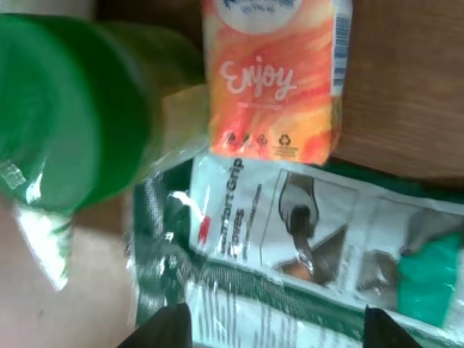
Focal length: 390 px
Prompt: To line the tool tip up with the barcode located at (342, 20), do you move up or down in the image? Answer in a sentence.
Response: Shift up, then it points at the barcode located at (342, 20).

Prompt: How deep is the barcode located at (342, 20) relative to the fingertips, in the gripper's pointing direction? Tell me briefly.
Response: 90 mm forward.

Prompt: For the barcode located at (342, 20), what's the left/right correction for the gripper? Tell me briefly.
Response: For the barcode located at (342, 20): 29 mm right.

